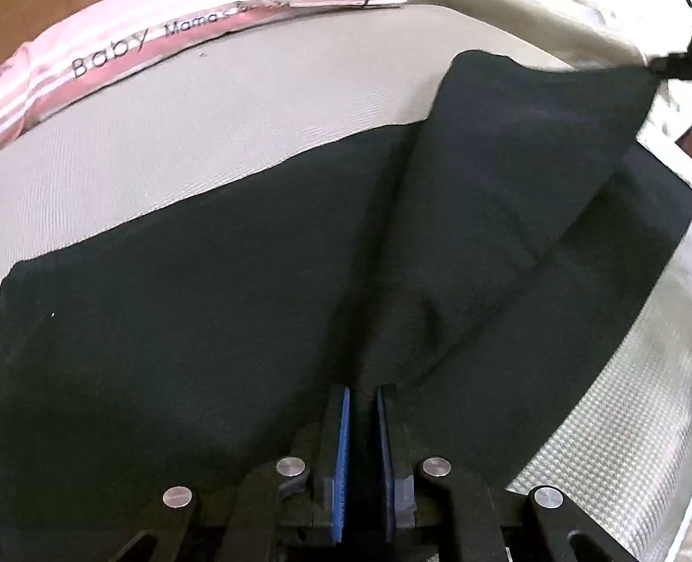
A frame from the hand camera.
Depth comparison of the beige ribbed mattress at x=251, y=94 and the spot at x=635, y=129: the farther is the beige ribbed mattress at x=251, y=94.
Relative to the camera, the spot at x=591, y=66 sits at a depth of 20.7 inches.
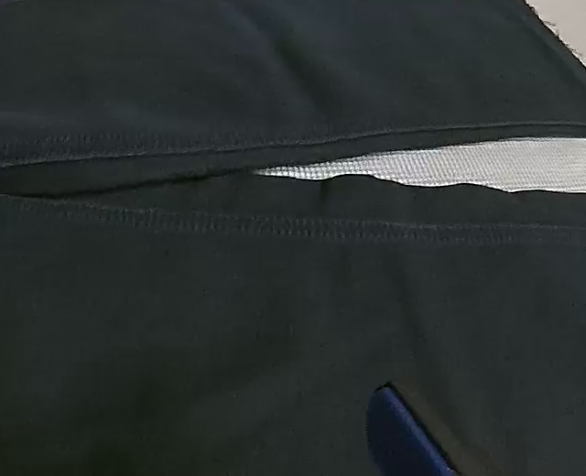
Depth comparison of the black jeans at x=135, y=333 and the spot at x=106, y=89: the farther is the spot at x=106, y=89.
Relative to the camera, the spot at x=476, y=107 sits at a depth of 13.7 inches.
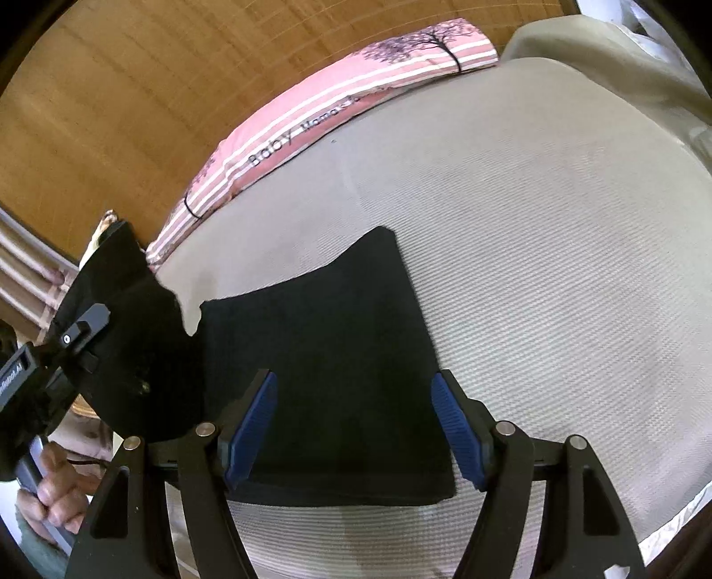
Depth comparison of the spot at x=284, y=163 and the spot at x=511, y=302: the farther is the spot at x=284, y=163.
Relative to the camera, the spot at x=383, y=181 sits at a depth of 11.1 inches.
